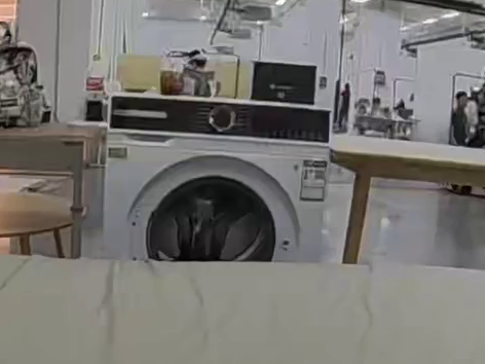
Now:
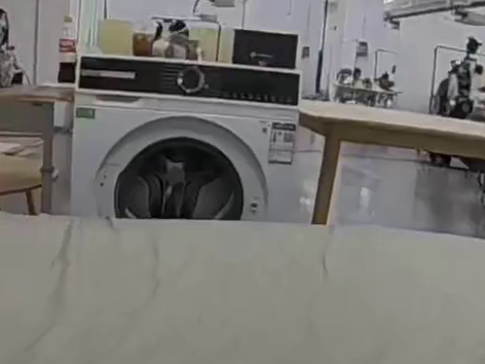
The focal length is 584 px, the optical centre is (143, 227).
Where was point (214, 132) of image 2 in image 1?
[245, 170]
